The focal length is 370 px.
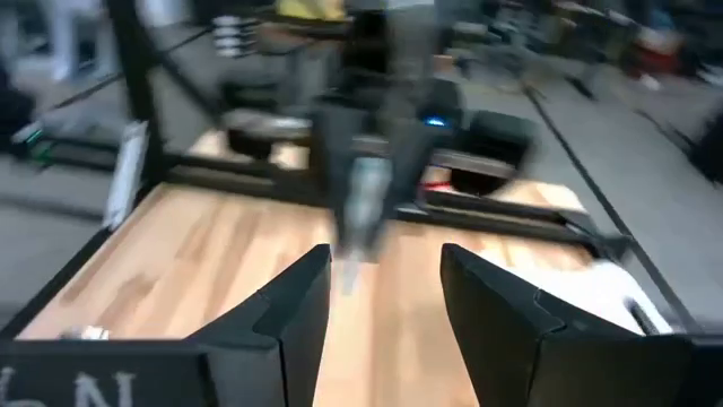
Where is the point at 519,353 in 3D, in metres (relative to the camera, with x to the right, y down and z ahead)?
(0.029, 0.028, 0.067)

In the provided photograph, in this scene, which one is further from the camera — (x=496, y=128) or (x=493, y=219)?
(x=493, y=219)

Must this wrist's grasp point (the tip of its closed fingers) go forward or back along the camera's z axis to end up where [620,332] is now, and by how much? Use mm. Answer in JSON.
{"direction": "back", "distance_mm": 50}

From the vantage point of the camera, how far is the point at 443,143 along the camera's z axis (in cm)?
21.2

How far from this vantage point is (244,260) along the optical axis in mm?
492

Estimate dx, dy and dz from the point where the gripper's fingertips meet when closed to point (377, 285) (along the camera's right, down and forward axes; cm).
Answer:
(1.3, 9.4, 37.9)

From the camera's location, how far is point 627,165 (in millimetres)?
2680

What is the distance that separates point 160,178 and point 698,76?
5.64 meters

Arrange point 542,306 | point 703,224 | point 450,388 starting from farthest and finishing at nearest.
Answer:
point 703,224, point 450,388, point 542,306

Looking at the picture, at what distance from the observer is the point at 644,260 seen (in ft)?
6.13

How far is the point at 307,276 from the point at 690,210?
305.9 cm

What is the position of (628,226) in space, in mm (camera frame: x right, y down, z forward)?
(1550, 149, 2097)

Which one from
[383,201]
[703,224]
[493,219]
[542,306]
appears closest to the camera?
[542,306]

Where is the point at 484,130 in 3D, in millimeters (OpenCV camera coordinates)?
(73, -41, 215)

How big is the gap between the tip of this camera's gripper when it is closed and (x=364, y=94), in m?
0.14

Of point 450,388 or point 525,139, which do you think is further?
point 450,388

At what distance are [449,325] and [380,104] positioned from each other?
33.1cm

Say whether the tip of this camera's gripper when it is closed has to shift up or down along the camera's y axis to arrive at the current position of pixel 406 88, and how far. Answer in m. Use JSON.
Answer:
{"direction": "up", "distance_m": 0.085}

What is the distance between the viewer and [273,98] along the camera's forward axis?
223mm

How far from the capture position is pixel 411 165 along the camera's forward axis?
7.75 inches

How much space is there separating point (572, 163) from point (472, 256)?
294.7 centimetres

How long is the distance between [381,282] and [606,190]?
2.47 m

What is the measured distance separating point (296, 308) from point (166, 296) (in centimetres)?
43.6

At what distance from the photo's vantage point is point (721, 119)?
8.835ft

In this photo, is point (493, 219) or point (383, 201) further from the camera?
point (493, 219)

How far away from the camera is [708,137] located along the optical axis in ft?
9.07

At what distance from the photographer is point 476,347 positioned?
0.08 metres
